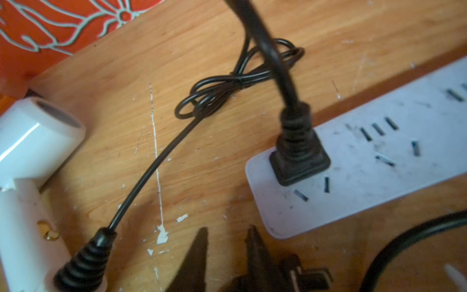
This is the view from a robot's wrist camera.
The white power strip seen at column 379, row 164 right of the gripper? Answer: Yes.
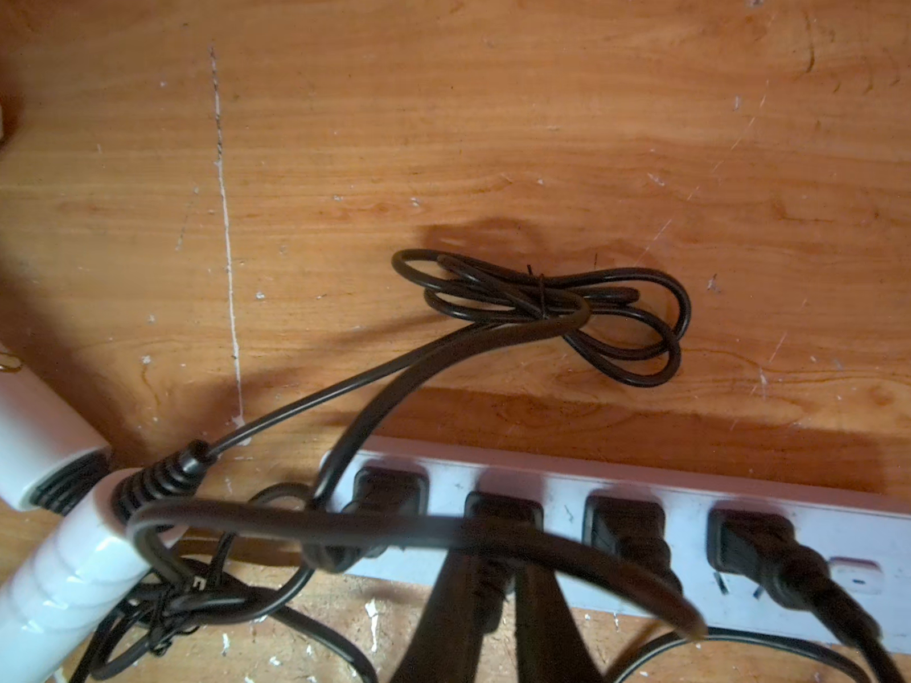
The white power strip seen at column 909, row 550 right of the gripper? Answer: Yes.
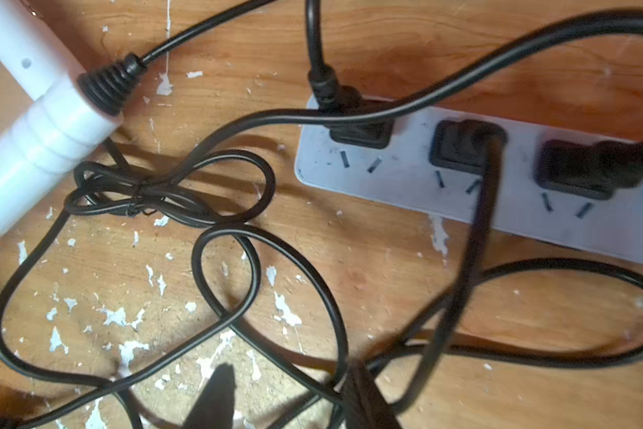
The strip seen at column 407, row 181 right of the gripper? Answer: Yes.
